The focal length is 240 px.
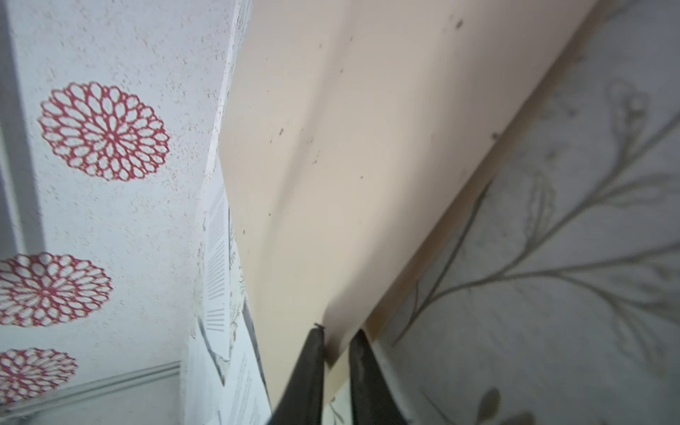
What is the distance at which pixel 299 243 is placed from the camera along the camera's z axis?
0.408 ft

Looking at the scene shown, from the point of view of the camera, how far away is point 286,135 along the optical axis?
15.0 cm

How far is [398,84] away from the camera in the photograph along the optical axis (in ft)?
0.259

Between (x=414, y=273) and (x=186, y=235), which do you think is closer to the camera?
(x=414, y=273)

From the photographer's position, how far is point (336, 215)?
0.333ft

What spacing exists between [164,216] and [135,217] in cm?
5.1

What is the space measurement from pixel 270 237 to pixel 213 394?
0.317m

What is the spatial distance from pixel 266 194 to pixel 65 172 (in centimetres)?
50.8

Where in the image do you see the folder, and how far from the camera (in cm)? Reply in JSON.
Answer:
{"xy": [349, 147], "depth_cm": 9.7}

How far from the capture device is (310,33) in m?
0.138

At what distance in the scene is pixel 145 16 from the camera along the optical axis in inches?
14.45

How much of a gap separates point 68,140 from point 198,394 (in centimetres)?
47.8

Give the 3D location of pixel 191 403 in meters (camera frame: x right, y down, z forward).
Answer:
(-0.309, 0.389, 0.501)

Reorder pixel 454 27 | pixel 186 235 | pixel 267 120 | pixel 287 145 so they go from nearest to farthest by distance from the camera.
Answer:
pixel 454 27 < pixel 287 145 < pixel 267 120 < pixel 186 235

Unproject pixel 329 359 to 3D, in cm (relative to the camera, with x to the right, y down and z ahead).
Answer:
(-0.3, 5.9, 9.9)

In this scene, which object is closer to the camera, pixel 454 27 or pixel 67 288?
pixel 454 27

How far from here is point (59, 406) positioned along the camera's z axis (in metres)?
0.656

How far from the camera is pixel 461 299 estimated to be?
0.229 feet
